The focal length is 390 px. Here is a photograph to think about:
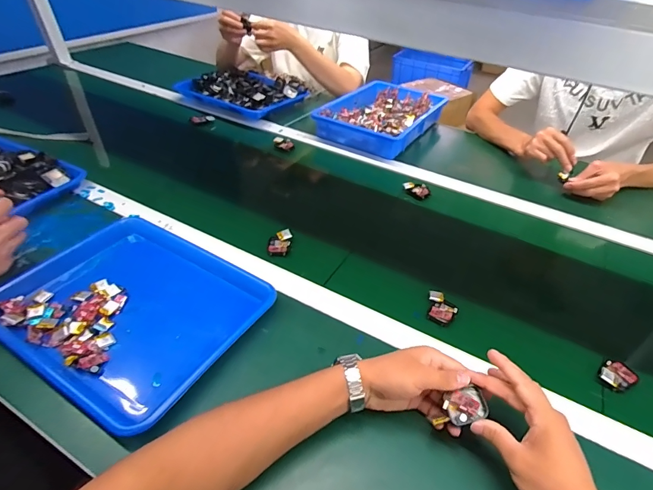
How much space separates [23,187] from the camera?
74.5cm

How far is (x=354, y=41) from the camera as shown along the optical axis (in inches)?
44.43

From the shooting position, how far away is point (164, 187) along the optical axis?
1.859 metres

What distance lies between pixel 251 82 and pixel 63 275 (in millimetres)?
763

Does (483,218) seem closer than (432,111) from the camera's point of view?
Yes

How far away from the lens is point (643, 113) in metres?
0.839

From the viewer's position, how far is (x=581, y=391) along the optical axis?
0.480 metres

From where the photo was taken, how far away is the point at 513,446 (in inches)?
13.92

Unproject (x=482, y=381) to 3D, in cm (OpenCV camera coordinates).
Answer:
(16.9, 14.8, 40.3)

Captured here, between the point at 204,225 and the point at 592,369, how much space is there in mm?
1894

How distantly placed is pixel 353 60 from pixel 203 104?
45.4 centimetres

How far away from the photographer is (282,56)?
126.8cm

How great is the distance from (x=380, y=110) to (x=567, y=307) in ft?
2.392

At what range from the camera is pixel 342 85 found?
3.633ft

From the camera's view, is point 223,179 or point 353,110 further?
point 223,179

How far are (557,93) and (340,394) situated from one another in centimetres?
95.4

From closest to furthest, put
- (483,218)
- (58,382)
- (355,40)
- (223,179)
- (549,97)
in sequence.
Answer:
1. (58,382)
2. (483,218)
3. (549,97)
4. (355,40)
5. (223,179)

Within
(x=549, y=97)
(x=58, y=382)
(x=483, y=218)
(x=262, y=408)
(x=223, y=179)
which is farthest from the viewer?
(x=223, y=179)

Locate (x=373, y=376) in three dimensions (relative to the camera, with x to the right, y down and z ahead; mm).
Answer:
(52, 140, 409)

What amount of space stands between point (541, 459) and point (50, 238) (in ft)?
2.528

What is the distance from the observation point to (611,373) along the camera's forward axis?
0.467 meters

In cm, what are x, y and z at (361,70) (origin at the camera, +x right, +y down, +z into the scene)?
(11.0, -52.8, 116.0)

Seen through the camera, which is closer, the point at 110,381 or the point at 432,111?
the point at 110,381
